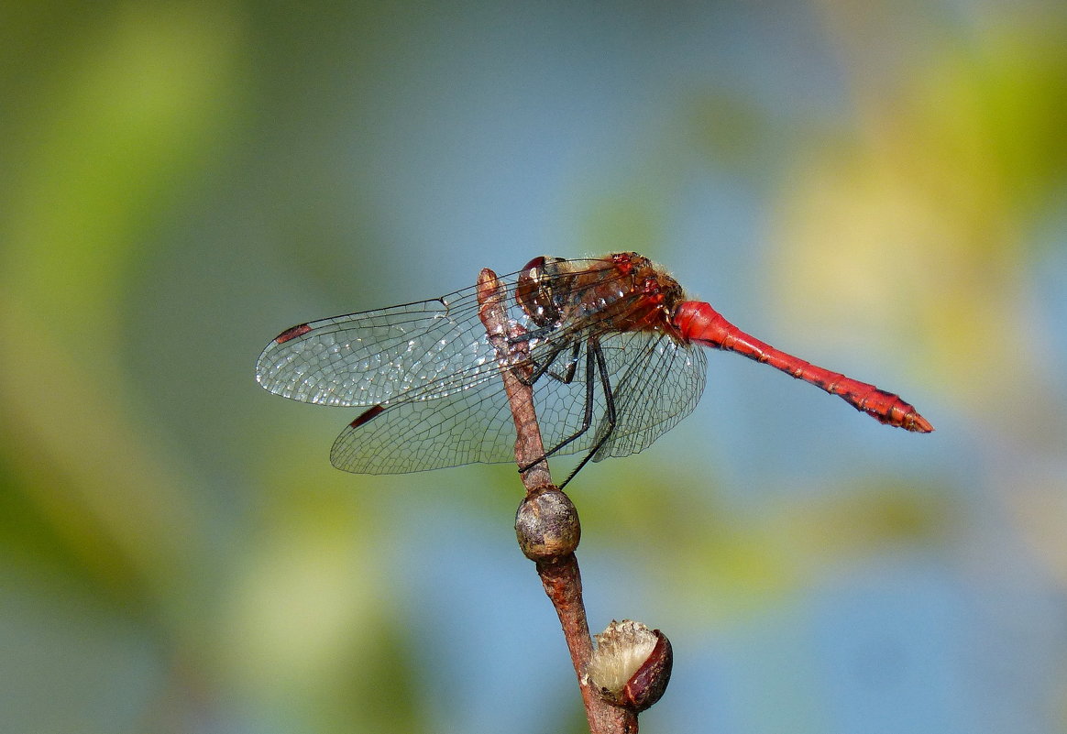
**Question:** Tell me the distance from the viewpoint to the red dragonfly at pixel (571, 370). Round it. Say it as you would aloud.
**Answer:** nine centimetres

